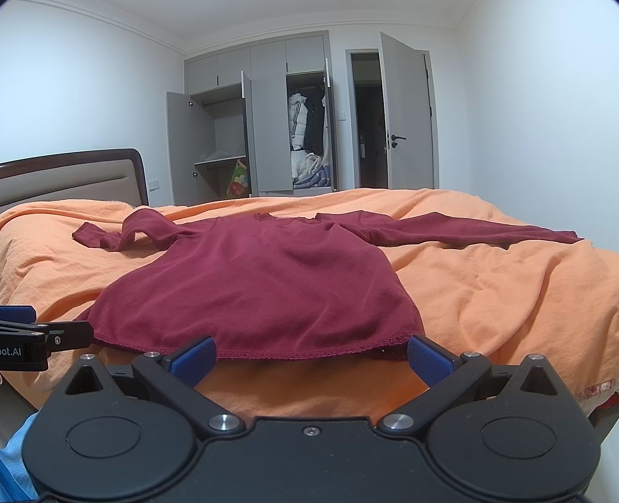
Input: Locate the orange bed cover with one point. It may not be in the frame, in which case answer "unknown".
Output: (486, 285)
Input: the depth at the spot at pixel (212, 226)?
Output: The camera is 1.9ft from the spot at pixel (212, 226).
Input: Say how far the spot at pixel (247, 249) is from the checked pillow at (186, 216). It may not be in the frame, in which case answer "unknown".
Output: unknown
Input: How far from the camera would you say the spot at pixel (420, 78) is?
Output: Looks like 8.1ft.
